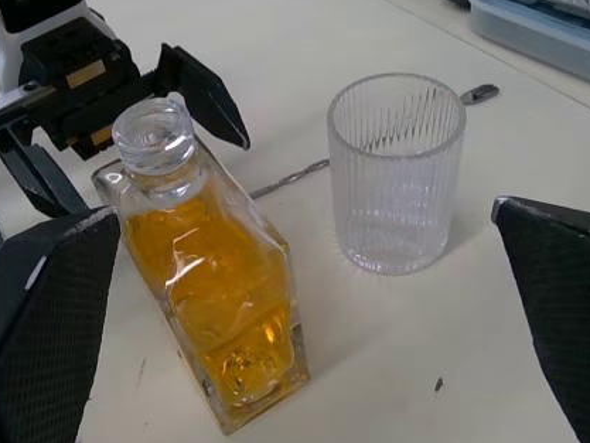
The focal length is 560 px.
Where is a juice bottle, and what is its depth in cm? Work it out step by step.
Pixel: (214, 261)
Edge pixels: (149, 286), (267, 223)
Apparent size = √((267 - 149)² + (286 - 223)²) = 134 px
Actual size ≈ 5.1 cm
Depth = focal length · actual size / apparent size = 560 · 5.1 / 134 = 21.3 cm
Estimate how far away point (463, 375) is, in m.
0.27
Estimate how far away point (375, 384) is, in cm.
27.5
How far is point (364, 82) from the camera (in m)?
0.29
